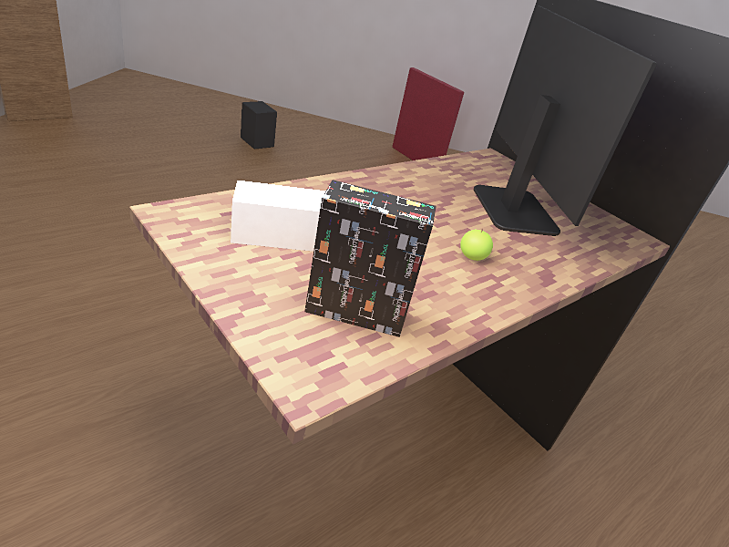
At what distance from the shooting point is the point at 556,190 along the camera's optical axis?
112.3cm

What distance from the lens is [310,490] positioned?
1.506m

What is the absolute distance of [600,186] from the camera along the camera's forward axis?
4.635ft

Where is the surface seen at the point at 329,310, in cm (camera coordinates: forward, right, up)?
(84.1, -5.7, -5.9)

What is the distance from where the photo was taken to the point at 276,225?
960 mm

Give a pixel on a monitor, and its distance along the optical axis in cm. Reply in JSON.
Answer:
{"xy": [563, 120], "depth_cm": 111.8}

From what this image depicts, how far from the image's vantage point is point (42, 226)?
2.281 metres

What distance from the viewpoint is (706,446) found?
6.355ft

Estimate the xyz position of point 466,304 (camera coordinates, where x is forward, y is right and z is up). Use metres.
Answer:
(0.951, 0.185, -0.057)

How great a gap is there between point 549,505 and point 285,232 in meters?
1.245

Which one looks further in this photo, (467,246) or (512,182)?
(512,182)

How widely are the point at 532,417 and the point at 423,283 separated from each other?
1.051 m

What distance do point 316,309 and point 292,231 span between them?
0.636 feet

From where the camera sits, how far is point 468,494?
159.1 centimetres

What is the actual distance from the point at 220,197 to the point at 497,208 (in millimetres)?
656

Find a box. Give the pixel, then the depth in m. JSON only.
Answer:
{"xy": [367, 256], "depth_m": 0.772}

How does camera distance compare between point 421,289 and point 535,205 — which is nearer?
point 421,289

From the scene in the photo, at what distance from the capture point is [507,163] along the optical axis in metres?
1.575

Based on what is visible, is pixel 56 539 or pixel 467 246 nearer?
pixel 467 246
